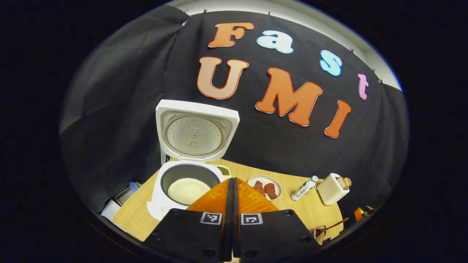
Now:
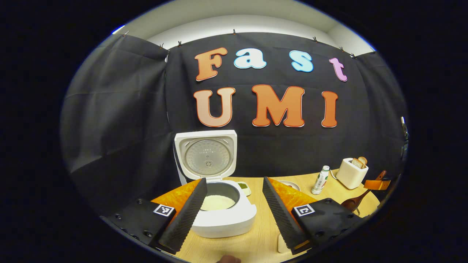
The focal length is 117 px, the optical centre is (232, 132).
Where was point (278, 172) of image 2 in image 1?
[264, 165]
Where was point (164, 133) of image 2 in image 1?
[155, 93]
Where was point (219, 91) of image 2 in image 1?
[230, 62]
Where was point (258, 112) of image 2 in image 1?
[266, 96]
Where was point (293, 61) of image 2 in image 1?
[322, 59]
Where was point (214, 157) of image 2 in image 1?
[202, 138]
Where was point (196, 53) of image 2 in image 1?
[218, 22]
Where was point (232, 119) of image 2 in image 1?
[234, 95]
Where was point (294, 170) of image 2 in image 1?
[279, 168]
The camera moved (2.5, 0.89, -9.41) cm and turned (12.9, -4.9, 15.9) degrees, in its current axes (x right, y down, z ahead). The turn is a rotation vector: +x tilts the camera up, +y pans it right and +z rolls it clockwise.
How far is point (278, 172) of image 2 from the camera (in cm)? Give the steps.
In image 1: (264, 165)
Lens distortion: too large to triangulate
Depth ~ 74.6 cm
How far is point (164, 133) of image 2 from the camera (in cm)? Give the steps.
In image 1: (155, 93)
Lens distortion: too large to triangulate
Depth ~ 88.0 cm
